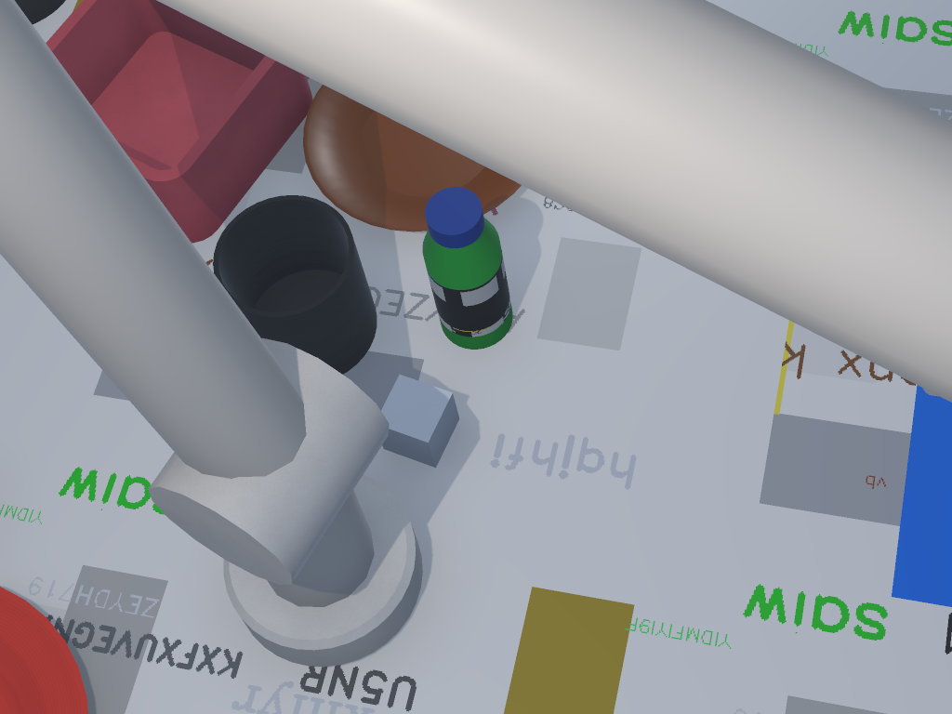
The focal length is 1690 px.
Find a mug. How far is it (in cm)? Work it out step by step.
Location: (296, 272)
Edges: (250, 206), (361, 359)
Apparent size = √((361 − 250)² + (359 − 206)²) = 189 px
Actual size ≈ 10.8 cm
Depth = focal length × actual size ÷ apparent size = 1690 × 10.8 ÷ 189 = 96.6 cm
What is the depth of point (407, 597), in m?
0.874
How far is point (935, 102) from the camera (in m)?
1.013
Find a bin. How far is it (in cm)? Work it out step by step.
Location: (176, 97)
Edges: (67, 18), (263, 170)
Apparent size = √((263 − 67)² + (170 − 18)²) = 248 px
Actual size ≈ 15.1 cm
Depth = focal length × actual size ÷ apparent size = 1690 × 15.1 ÷ 248 = 102.9 cm
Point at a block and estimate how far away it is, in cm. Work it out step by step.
Location: (419, 420)
Edges: (405, 455), (431, 385)
Apparent size = √((431 − 405)² + (455 − 385)²) = 75 px
Actual size ≈ 4.2 cm
Depth = focal length × actual size ÷ apparent size = 1690 × 4.2 ÷ 75 = 94.6 cm
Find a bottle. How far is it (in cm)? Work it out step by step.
Location: (466, 270)
Edges: (428, 277), (502, 258)
Apparent size = √((502 − 428)² + (277 − 258)²) = 76 px
Actual size ≈ 4.1 cm
Depth = focal length × actual size ÷ apparent size = 1690 × 4.1 ÷ 76 = 91.2 cm
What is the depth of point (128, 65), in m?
1.091
